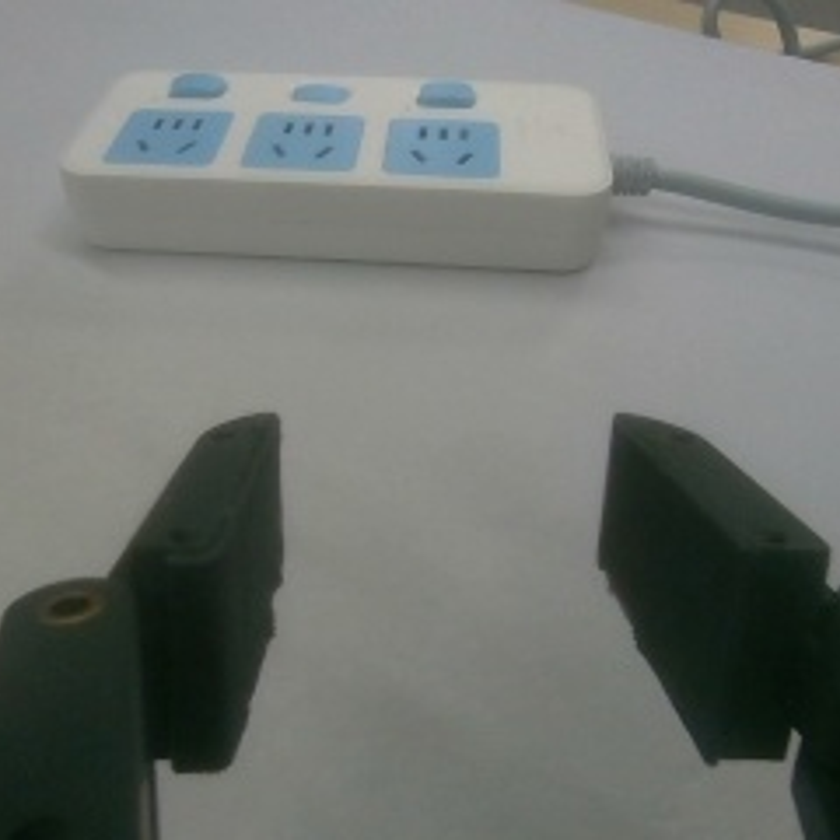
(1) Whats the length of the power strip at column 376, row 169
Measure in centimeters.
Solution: It measures roughly 16.3 cm.
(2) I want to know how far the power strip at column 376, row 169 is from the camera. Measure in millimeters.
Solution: 223 mm from the camera.
